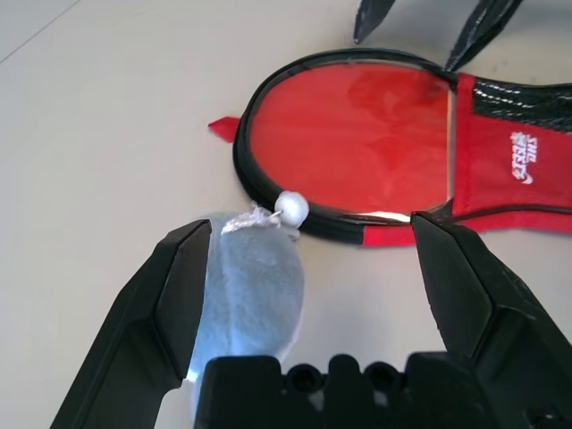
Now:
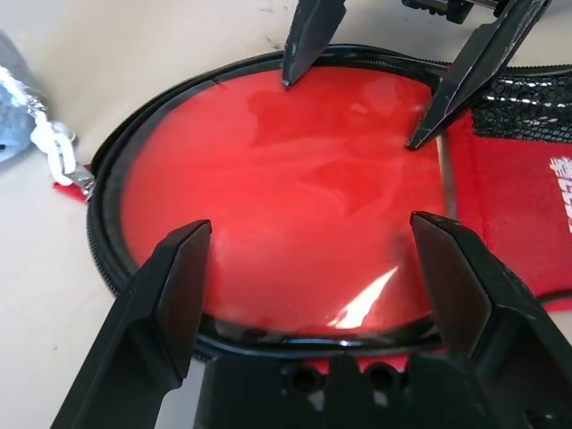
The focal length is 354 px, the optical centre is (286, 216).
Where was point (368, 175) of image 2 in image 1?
[406, 146]
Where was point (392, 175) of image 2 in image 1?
[421, 148]
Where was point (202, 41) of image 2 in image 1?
[299, 49]
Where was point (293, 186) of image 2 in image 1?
[357, 148]
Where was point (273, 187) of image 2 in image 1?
[345, 147]
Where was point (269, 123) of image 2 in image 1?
[344, 109]
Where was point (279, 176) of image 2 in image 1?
[348, 141]
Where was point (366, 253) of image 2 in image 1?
[399, 189]
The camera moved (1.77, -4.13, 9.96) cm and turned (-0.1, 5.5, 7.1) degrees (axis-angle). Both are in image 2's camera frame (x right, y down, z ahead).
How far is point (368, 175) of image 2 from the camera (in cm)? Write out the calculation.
In image 1: (406, 146)
Lens distortion: small
Corrected for the turn = (406, 146) rotated by (0.1, -5.5, -7.1) degrees = (360, 135)
Disparity in y = 135 - 175 = -40 px
Pixels from centre = 135 - 216 = -81 px
Depth = (focal length × move down - pixels from centre × move ahead) / disparity = (354 × (-4.13) - (-81) × 9.96) / (-40) = (-1462.02 - (-806.76)) / (-40) = -655.26 / (-40) = 16.4 cm
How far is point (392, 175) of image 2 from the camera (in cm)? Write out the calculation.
In image 1: (421, 148)
Lens distortion: small
Corrected for the turn = (421, 148) rotated by (0.1, -5.5, -7.1) degrees = (374, 136)
Disparity in y = 136 - 175 = -39 px
Pixels from centre = 136 - 216 = -80 px
Depth = (focal length × move down - pixels from centre × move ahead) / disparity = (354 × (-4.13) - (-80) × 9.96) / (-39) = (-1462.02 - (-796.8)) / (-39) = -665.22 / (-39) = 17.1 cm
